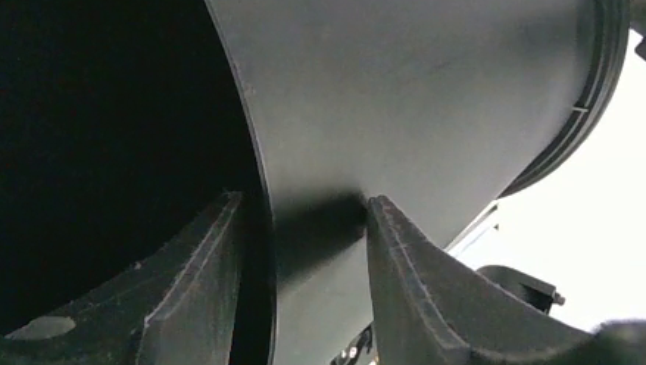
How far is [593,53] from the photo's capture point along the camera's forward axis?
289 millimetres

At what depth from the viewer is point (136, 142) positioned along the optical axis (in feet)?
0.854

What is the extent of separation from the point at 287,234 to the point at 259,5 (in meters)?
0.045

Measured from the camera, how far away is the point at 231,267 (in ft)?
0.416

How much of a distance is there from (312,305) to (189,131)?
0.146m

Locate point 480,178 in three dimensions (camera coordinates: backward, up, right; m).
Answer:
(-0.207, 0.002, 0.051)

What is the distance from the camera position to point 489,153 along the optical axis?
0.679 feet

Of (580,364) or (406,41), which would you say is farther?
(406,41)

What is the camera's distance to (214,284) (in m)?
0.109

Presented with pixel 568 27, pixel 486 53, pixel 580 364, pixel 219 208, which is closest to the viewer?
pixel 580 364

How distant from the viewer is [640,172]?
0.757 meters

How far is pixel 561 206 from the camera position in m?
0.822

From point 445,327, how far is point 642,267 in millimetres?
812

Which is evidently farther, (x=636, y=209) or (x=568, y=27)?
(x=636, y=209)

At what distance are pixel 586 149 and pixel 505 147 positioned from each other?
620mm

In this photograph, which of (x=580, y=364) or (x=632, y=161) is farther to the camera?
(x=632, y=161)

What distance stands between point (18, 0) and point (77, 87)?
4.0 centimetres

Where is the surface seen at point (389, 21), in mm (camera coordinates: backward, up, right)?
(-149, 39, 16)

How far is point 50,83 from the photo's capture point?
240 mm

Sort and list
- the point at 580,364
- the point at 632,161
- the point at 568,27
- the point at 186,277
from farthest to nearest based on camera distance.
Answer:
the point at 632,161 > the point at 568,27 > the point at 186,277 > the point at 580,364

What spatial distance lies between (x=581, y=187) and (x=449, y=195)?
0.675 m

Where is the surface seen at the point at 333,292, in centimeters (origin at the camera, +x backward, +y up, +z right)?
(-14.7, -2.5, 0.2)

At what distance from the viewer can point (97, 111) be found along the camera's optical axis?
252mm
